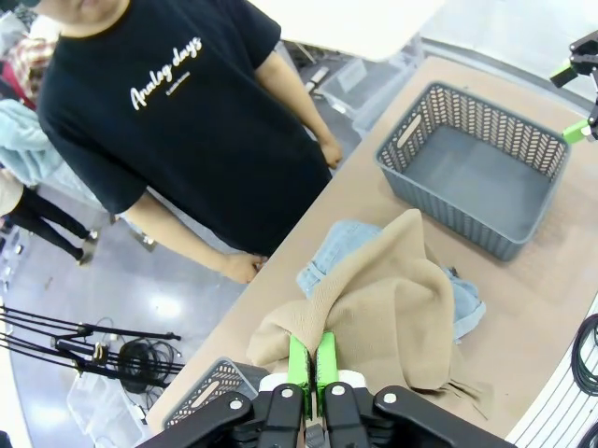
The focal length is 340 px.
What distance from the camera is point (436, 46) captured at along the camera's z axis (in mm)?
1846

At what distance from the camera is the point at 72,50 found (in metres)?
0.37

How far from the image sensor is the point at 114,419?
5.698 feet

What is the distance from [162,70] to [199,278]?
1.58 m

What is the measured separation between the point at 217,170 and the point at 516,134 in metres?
0.56

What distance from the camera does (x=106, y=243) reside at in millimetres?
2454

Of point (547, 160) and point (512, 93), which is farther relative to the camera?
point (512, 93)

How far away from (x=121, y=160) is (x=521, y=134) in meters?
0.70

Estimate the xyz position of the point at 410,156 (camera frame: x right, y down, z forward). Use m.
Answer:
(0.228, -0.144, 0.656)

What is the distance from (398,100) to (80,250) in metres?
2.75

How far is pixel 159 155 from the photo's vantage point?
20.81 inches

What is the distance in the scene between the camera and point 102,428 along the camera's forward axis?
1.72 m

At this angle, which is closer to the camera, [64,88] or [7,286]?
[64,88]

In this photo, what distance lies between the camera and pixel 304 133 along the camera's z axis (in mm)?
737

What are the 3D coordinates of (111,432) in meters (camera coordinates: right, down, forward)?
(-1.239, 1.366, 1.708)

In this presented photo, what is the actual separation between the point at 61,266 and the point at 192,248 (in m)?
2.88

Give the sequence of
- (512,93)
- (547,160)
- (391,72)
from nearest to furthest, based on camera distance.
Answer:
(547,160) < (512,93) < (391,72)

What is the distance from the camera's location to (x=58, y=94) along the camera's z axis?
39.2 centimetres

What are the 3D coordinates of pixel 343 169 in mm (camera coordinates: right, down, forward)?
(99, -127, 738)

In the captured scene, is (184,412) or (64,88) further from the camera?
(184,412)

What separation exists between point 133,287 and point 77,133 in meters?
1.94

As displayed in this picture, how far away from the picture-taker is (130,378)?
1.48 m

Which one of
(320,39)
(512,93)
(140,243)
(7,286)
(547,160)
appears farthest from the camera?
(7,286)
